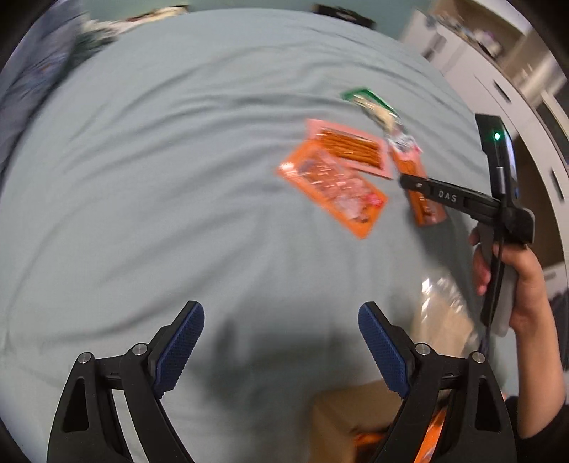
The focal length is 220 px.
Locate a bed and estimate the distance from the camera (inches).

(160, 178), 7.5 in

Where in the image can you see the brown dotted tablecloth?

I'd need a view that shows the brown dotted tablecloth, and this one doesn't.

